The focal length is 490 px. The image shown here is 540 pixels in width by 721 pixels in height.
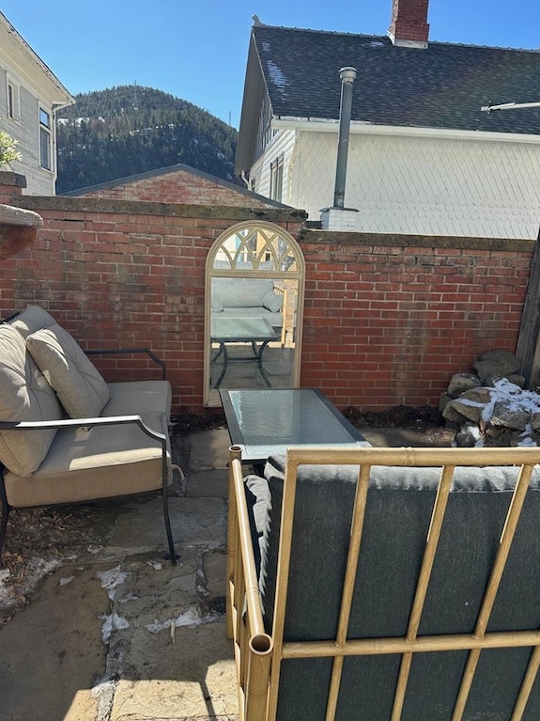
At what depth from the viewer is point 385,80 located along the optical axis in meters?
9.35

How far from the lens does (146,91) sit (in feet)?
91.7

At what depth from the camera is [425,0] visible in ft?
33.1

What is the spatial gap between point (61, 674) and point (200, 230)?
3019 mm

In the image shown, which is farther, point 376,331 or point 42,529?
point 376,331

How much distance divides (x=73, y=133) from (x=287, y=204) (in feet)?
68.2

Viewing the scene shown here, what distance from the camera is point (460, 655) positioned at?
1128 millimetres

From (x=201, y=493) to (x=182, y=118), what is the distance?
25.8 meters

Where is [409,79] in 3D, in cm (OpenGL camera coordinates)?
(274, 551, -955)

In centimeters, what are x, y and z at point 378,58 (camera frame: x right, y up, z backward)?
(222, 620, -1001)

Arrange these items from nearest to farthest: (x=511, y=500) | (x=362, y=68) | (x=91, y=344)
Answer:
1. (x=511, y=500)
2. (x=91, y=344)
3. (x=362, y=68)

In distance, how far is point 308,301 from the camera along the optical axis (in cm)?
417

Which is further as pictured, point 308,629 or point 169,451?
point 169,451

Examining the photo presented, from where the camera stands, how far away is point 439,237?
13.8 feet

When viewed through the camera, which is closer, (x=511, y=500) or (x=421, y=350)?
(x=511, y=500)

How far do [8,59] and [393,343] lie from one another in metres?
11.3

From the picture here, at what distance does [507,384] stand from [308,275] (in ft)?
6.03

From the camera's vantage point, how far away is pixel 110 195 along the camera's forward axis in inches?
354

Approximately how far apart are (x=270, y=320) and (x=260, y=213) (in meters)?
0.89

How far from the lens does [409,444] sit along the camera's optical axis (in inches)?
157

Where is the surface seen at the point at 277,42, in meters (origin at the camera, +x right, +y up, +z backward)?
(0.15, 6.53, -10.00)

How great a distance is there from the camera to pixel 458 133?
27.6 ft

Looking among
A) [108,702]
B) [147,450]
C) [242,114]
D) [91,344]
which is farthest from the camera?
[242,114]
